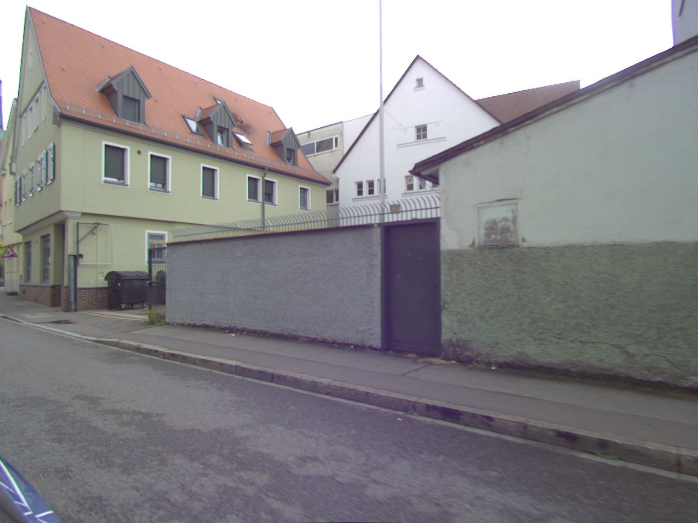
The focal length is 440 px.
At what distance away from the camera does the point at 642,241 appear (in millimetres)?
4964

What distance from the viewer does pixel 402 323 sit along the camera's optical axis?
7.14 metres

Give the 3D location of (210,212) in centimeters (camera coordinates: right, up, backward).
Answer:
(-653, 226, -2072)

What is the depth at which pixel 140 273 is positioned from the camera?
17286 millimetres

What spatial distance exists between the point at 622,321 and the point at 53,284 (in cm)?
1982

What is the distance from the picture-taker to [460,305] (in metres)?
6.38

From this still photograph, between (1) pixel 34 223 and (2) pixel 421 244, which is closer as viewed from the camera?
(2) pixel 421 244

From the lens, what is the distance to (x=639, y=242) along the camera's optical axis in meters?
5.00

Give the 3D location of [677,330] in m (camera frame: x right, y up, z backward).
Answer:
(3.61, -0.74, -4.75)

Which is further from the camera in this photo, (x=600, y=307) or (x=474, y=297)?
(x=474, y=297)

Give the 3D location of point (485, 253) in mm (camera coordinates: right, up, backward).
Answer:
(1945, 106, -6161)

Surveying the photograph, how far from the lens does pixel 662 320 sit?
482 centimetres

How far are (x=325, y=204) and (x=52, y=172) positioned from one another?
47.5 ft

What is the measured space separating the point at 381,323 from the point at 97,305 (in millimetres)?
13883

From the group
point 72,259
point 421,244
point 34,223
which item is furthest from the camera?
point 34,223

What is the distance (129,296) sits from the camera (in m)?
16.6

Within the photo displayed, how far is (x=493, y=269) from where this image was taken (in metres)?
6.07

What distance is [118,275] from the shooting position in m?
16.3

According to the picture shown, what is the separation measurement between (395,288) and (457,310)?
4.00 ft

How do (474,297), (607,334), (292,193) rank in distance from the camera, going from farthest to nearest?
(292,193)
(474,297)
(607,334)

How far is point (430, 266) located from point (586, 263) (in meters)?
2.25

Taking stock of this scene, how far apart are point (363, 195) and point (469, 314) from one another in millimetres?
23414

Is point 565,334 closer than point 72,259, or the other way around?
point 565,334
